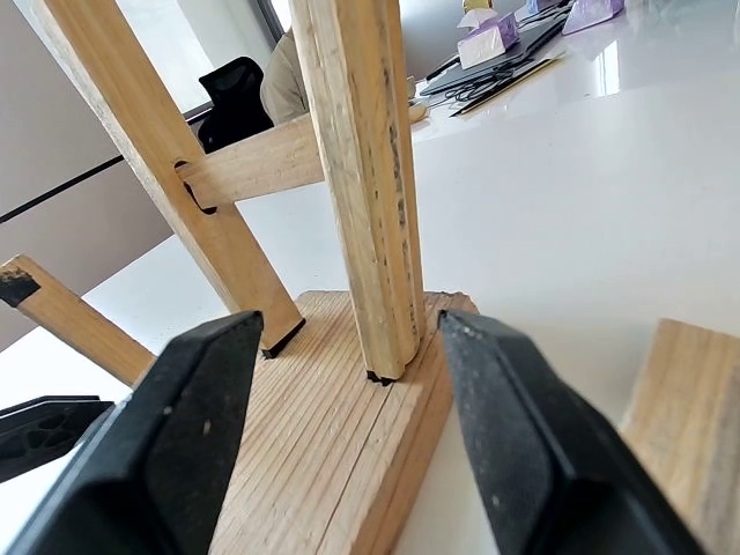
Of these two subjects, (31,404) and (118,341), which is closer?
(31,404)

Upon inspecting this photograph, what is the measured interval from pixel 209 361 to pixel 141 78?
18.0 centimetres

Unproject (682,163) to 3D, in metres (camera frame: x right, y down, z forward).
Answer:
(0.218, -0.091, 0.236)

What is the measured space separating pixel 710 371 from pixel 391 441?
11.2 centimetres

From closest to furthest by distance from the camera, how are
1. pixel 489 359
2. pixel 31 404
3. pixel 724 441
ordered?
pixel 489 359 < pixel 724 441 < pixel 31 404

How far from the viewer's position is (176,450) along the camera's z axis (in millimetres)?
61

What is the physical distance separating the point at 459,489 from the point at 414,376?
47 mm

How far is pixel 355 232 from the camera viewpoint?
0.128 meters

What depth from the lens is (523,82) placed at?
0.588 metres

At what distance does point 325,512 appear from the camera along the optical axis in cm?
13.0

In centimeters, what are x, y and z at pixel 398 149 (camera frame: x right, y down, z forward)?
(1.3, -5.1, 12.0)

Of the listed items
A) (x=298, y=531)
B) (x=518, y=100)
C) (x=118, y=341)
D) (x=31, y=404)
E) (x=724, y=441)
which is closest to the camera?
(x=724, y=441)

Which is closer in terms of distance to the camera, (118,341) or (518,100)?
(118,341)

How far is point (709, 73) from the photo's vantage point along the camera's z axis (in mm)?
329

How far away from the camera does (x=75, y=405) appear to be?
0.596 ft

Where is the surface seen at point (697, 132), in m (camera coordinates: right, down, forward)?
(0.251, -0.124, 0.258)

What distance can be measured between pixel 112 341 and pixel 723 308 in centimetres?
31.2

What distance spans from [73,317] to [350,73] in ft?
0.664

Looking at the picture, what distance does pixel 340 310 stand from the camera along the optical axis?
229mm

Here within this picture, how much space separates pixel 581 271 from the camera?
0.652 ft

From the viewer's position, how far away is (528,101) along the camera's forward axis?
490 millimetres

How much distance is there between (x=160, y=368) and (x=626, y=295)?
0.658ft

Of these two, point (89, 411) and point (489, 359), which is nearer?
point (489, 359)
